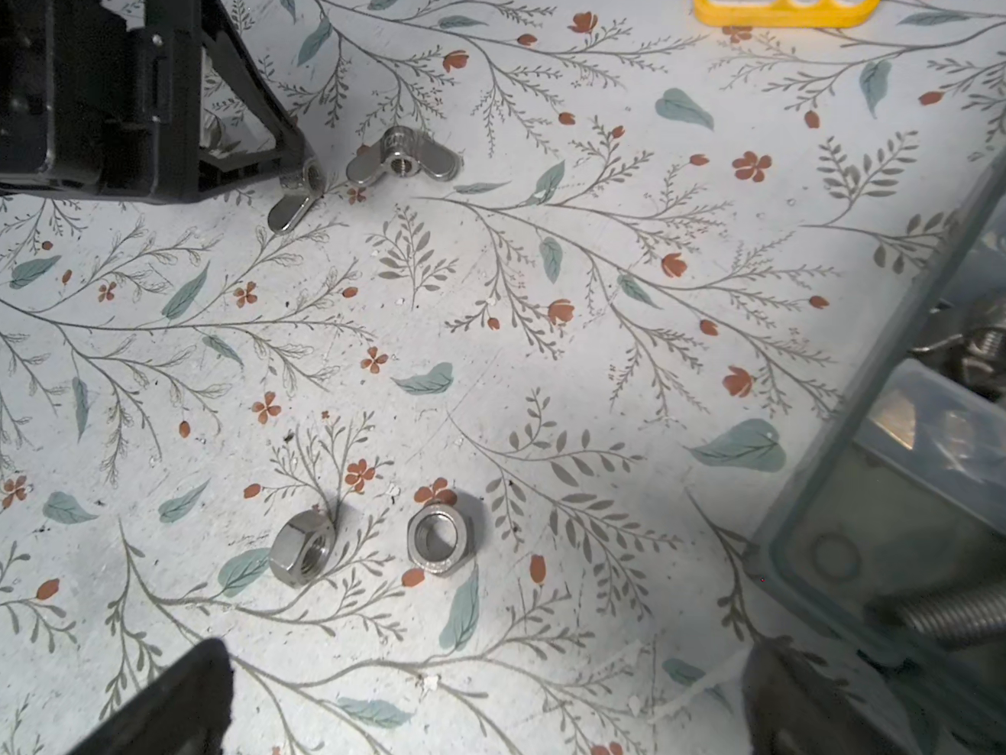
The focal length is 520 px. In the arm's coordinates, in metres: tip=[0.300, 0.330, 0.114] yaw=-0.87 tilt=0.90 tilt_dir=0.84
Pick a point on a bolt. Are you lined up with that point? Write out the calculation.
Bolt: pixel (987, 610)
Going straight down, the gripper lands at: (533, 644)
Gap right in the image ≈ 0.136 m
Gap up in the image ≈ 0.009 m
Image right, in the arm's axes = (cos(yaw), sin(yaw)) = (cos(-0.87), sin(-0.87)) = (0.645, -0.764)
Image up, in the arm's axes = (-sin(yaw), cos(yaw)) = (0.764, 0.645)
Move = gap right * image right + gap up * image up = 0.136 * (0.645, -0.764) + 0.009 * (0.764, 0.645) = (0.095, -0.098) m
New position = tip + move = (0.300, 0.330) + (0.095, -0.098) = (0.395, 0.232) m
Distance to move = sqrt(0.095^2 + (-0.098)^2) = 0.136 m
Lined up (within 0.02 m)? 0.136 >= 0.02, so no
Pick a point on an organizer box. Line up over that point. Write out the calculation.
Organizer box: pixel (894, 532)
Going straight down, the gripper lands at: (533, 644)
Gap right in the image ≈ 0.126 m
Gap up in the image ≈ 0.032 m
Image right, in the arm's axes = (cos(yaw), sin(yaw)) = (cos(-0.87), sin(-0.87)) = (0.645, -0.764)
Image up, in the arm's axes = (-sin(yaw), cos(yaw)) = (0.764, 0.645)
Move = gap right * image right + gap up * image up = 0.126 * (0.645, -0.764) + 0.032 * (0.764, 0.645) = (0.106, -0.076) m
New position = tip + move = (0.300, 0.330) + (0.106, -0.076) = (0.406, 0.254) m
Distance to move = sqrt(0.106^2 + (-0.076)^2) = 0.130 m
Lined up to begin with (within 0.02 m)? 0.130 >= 0.02, so no
